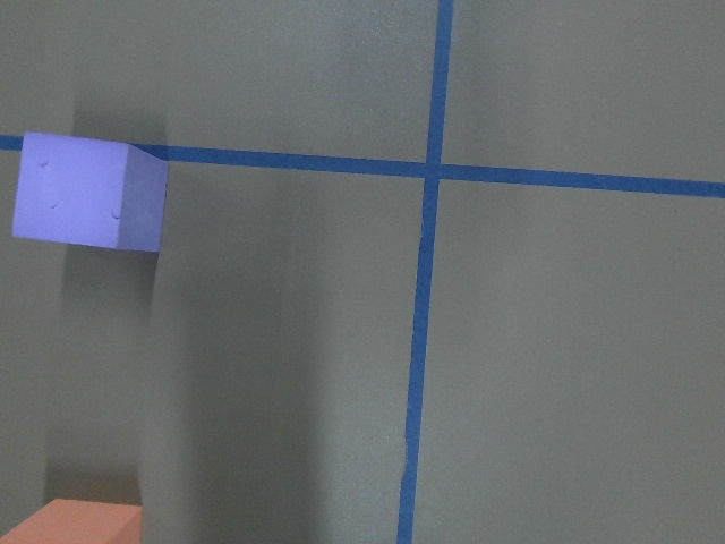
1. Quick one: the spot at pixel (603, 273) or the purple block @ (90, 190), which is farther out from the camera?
The spot at pixel (603, 273)
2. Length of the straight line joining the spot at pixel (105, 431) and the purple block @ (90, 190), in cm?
16.7cm
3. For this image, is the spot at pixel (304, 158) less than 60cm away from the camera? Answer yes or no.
Yes
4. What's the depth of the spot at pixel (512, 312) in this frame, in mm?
356mm
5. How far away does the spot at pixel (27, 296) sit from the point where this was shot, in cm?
35.6cm
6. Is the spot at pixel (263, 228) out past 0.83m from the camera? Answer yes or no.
No
